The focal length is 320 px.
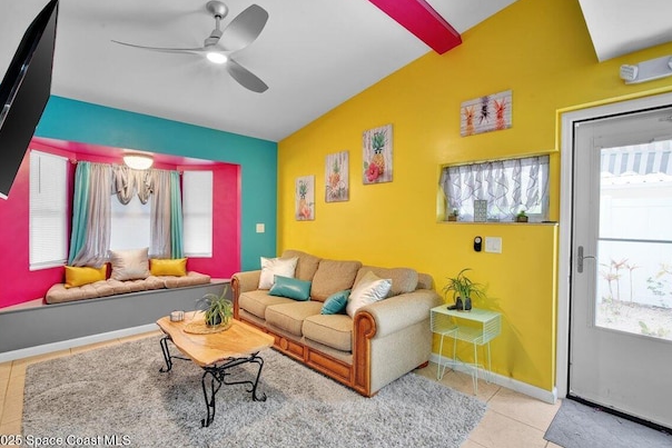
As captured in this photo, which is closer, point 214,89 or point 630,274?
point 630,274

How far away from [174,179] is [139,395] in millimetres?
3104

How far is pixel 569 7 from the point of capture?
2382 mm

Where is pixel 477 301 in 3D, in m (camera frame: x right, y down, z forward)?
(1.25, 0.69, 2.86)

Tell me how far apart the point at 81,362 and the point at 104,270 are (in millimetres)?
1361

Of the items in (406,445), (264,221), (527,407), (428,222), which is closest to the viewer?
(406,445)

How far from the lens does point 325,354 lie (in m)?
2.80

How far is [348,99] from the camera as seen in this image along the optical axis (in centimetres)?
396

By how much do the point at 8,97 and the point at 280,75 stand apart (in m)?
2.61

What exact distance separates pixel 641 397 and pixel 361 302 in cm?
204

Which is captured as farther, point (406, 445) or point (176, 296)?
point (176, 296)

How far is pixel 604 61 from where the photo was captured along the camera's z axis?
227cm

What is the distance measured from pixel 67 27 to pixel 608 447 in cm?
467

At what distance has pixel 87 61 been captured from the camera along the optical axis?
110 inches

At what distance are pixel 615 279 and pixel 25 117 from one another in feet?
11.7

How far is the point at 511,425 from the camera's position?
7.24 ft

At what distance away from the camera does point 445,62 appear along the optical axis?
3.08 m

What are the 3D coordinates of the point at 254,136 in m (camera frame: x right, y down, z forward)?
(-1.20, -1.29, 4.75)

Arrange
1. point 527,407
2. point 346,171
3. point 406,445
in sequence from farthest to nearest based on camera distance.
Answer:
1. point 346,171
2. point 527,407
3. point 406,445

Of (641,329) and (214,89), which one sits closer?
(641,329)

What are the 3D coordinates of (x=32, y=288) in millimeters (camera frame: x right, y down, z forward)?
(-3354, 714, 3585)

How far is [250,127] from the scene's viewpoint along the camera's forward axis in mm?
4441

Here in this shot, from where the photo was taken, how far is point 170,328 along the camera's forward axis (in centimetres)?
265
